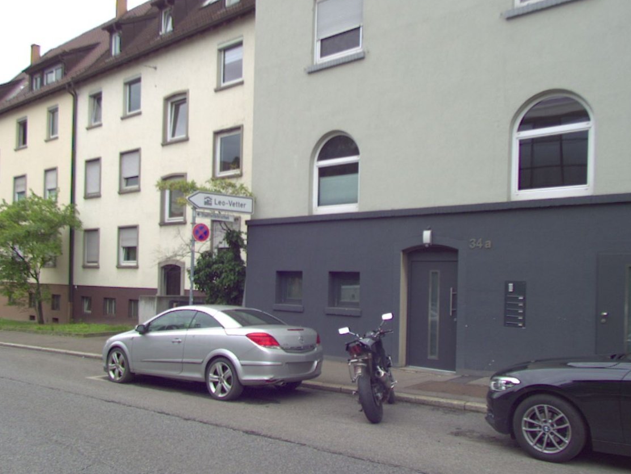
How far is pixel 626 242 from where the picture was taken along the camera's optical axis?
891 centimetres

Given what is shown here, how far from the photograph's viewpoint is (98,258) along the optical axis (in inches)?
911

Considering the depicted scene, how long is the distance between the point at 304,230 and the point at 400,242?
95.9 inches

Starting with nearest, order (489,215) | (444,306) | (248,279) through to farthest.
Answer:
(489,215), (444,306), (248,279)

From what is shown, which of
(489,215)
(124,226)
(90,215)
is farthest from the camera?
(90,215)

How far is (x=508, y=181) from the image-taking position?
1008cm

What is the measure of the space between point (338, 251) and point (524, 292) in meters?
3.84

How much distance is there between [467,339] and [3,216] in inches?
861

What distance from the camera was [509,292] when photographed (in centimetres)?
990

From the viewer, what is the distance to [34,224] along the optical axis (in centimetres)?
2309

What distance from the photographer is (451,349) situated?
10.7 metres

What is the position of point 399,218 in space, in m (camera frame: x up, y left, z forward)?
(0.34, -1.63, 11.21)

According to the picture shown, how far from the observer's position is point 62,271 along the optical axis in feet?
81.5

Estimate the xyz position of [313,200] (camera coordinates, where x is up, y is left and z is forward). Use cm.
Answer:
(80, 6, 1278)

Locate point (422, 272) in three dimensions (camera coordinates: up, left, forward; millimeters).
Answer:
(-682, -2051, 11153)

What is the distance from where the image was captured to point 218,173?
19090mm

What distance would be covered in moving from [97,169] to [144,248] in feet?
16.1

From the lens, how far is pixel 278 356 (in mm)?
7917

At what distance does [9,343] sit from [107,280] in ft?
17.4

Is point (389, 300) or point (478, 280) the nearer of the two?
point (478, 280)

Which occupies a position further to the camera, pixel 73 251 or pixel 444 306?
pixel 73 251

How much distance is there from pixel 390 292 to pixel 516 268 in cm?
243

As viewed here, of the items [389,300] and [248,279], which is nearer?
[389,300]
